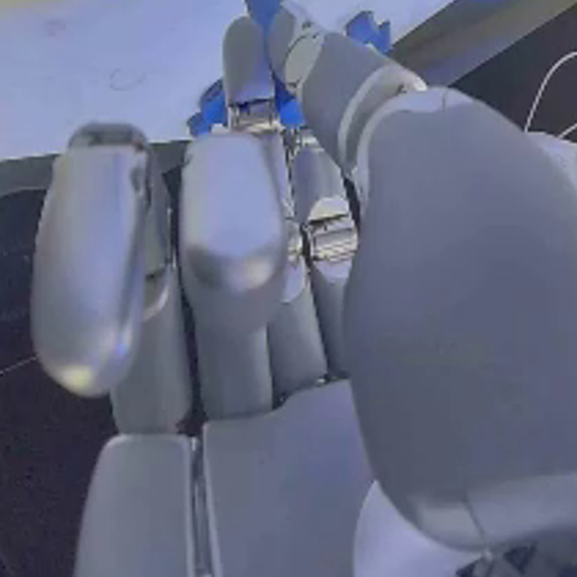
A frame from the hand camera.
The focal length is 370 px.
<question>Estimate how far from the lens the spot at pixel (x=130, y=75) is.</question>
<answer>20.6 cm.</answer>
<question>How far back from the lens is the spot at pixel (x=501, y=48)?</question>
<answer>54.4 cm.</answer>
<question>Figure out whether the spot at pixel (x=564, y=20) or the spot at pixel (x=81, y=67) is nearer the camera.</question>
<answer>The spot at pixel (x=81, y=67).</answer>
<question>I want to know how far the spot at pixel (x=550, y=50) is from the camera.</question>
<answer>53.0 cm.</answer>
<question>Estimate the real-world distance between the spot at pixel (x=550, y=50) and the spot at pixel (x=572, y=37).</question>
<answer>5.4 cm.</answer>
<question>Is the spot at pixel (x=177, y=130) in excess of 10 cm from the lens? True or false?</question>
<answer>True.</answer>
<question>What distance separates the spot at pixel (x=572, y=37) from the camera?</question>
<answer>49.7 cm.</answer>
